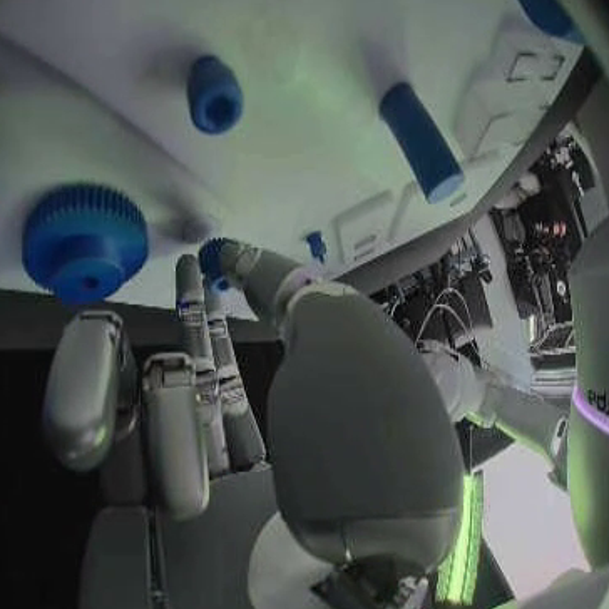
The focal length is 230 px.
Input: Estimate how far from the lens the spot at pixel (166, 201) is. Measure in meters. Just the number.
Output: 0.090
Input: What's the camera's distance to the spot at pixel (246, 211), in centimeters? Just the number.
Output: 12.6
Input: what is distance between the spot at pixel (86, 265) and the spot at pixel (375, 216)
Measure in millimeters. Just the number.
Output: 201
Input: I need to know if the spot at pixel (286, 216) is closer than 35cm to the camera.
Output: yep
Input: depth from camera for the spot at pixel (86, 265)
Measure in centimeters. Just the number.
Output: 6.2
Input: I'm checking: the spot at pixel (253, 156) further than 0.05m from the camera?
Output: yep
